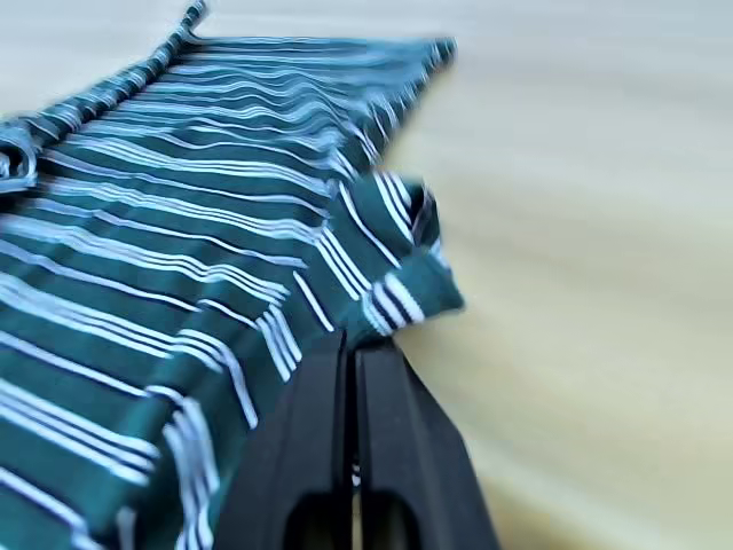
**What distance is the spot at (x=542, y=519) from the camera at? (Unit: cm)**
~8.2 cm

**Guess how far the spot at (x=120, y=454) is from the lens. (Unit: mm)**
~89 mm

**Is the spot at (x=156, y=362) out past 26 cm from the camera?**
Nope

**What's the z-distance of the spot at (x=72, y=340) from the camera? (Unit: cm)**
~11.7 cm

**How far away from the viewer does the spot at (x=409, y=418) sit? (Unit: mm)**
~64 mm

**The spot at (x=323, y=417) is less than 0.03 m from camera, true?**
Nope

